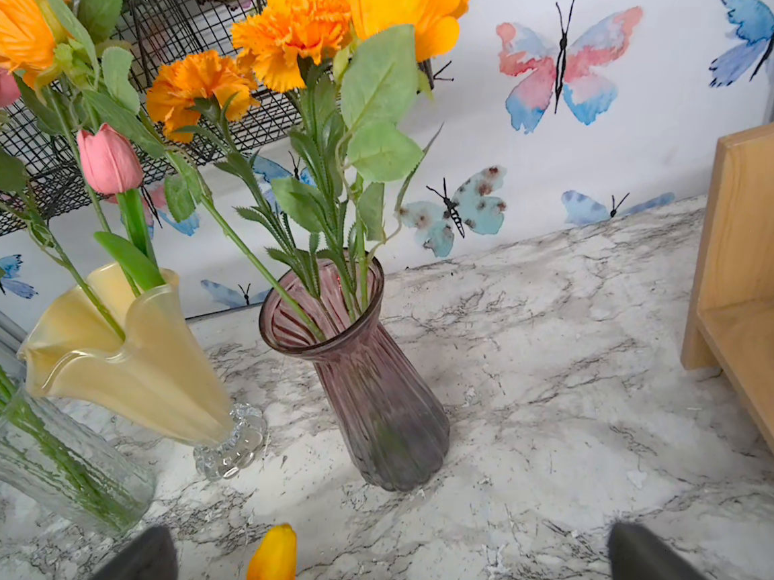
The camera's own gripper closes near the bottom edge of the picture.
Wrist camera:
1. how far left or right do the fingers have to go to be in line with the orange tulip near x=273, y=566
[inches] No need to be exact. Spell it out.
left: four inches
2. how far left or right do the fingers have to go to be in line with the yellow vase near x=147, y=376
[inches] No need to be exact. Spell it out.
left: eight inches
3. how far left or right do the fingers have to go to be in line with the pink tulip near x=111, y=166
[inches] No need to be exact. Spell it out.
left: eight inches
4. Determine how far the end effector tips are from the purple vase near x=389, y=412. [inches] No need to be exact. Spell it out.
eleven inches
